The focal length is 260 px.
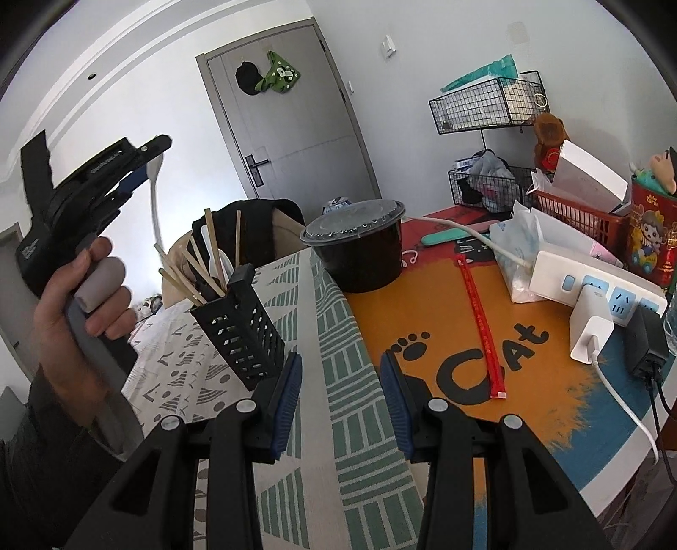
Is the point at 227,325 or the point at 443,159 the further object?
the point at 443,159

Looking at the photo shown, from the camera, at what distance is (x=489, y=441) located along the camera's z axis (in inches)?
2.51

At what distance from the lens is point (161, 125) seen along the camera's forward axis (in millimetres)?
1237

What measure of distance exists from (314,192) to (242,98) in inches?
34.32

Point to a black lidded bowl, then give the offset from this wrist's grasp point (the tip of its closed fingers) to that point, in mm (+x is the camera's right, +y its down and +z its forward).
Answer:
(358, 250), offset (26, -91, 218)

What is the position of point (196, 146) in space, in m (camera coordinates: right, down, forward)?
(-0.973, -0.988, 1.392)

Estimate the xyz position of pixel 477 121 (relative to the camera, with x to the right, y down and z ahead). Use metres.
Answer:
(0.276, -0.334, 0.380)

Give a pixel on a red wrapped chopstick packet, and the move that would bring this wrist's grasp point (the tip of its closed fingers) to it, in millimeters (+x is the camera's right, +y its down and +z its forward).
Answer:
(480, 322), offset (158, -1, 129)

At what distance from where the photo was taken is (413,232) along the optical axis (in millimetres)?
527

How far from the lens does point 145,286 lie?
175.2cm

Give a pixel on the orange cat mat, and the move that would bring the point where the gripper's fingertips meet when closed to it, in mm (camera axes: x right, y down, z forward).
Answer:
(466, 360), offset (127, 33, 103)

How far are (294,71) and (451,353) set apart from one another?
1850 mm

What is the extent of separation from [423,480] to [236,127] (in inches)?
74.80

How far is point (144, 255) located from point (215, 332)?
6.639 feet

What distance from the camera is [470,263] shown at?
14.47 inches

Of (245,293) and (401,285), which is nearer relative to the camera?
(245,293)

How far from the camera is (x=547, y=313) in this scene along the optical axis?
229 millimetres

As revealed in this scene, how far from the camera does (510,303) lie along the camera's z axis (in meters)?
0.27

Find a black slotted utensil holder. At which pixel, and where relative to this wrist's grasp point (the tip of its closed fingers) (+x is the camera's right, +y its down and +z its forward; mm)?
(239, 334), offset (-98, 7, 112)

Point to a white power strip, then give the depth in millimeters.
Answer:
(553, 276), 198 millimeters

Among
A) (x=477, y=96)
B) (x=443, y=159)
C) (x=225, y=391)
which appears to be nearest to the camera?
(x=225, y=391)

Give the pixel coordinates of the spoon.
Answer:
(155, 207)

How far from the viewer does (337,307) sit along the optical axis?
0.34 meters
